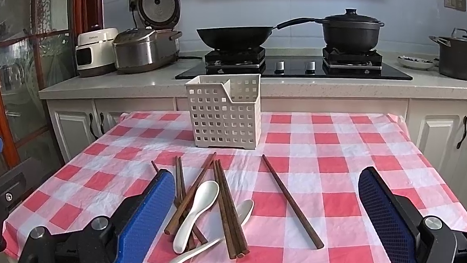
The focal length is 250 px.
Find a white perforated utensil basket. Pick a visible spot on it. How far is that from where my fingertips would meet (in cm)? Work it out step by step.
Where the fingertips would meet: pixel (269, 174), depth ≈ 12.9 cm
White perforated utensil basket: pixel (224, 103), depth ≈ 49.7 cm
Ahead = object depth - fingertip depth = 49.7 - 12.9 = 36.8 cm
Right of the fingertips ≈ -8.7 cm
Down from the fingertips ≈ -4.1 cm
Total distance = √(ahead² + right² + down²) = √(36.8² + (-8.7)² + (-4.1)²) = 38.0 cm
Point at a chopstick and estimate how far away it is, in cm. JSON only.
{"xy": [302, 218], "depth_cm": 32.2}
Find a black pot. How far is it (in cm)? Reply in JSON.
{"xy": [347, 32], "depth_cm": 83.5}
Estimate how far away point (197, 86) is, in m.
0.491
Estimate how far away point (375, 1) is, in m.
1.122
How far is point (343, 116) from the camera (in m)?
0.691
